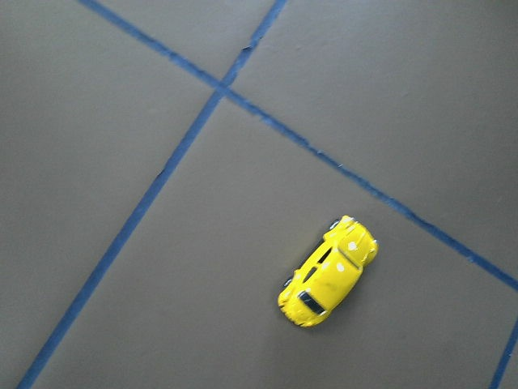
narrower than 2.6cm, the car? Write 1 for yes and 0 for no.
0
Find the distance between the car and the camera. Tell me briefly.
Close to 32cm.
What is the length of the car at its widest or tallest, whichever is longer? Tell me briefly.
About 11cm, I think.
